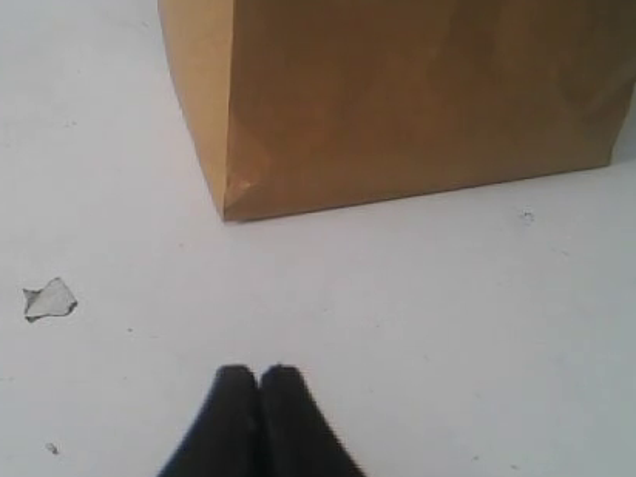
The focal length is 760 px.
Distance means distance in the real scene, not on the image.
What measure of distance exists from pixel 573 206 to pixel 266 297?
161 mm

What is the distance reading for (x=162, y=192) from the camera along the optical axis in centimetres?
35.5

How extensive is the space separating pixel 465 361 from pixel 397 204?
0.311 feet

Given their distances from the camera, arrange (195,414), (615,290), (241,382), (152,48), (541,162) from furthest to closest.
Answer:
1. (152,48)
2. (541,162)
3. (615,290)
4. (195,414)
5. (241,382)

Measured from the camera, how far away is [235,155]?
1.034ft

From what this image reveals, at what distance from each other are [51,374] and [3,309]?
40 millimetres

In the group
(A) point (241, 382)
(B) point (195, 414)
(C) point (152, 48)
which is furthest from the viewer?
(C) point (152, 48)

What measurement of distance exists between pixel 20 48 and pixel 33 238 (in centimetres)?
16.7

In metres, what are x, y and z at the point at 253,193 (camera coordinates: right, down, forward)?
(-0.028, -0.020, 0.331)

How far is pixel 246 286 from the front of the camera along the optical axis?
0.32 m

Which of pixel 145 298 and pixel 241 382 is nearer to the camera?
pixel 241 382

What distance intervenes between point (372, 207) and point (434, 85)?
6.6 centimetres

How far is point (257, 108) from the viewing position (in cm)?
30.3

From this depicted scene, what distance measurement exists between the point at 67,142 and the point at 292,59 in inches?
5.73

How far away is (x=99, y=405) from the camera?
0.27 metres

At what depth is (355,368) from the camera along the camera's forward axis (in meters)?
0.29

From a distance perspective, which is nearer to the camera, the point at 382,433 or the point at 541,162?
the point at 382,433

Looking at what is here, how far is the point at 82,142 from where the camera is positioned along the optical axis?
0.38 meters

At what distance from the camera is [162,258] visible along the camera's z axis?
322 mm

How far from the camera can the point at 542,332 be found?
312 millimetres

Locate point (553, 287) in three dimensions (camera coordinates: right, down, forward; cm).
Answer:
(9.8, 2.1, 33.2)

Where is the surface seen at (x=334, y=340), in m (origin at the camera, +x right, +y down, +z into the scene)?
(0.006, 0.040, 0.298)

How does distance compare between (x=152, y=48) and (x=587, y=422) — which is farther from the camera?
(x=152, y=48)
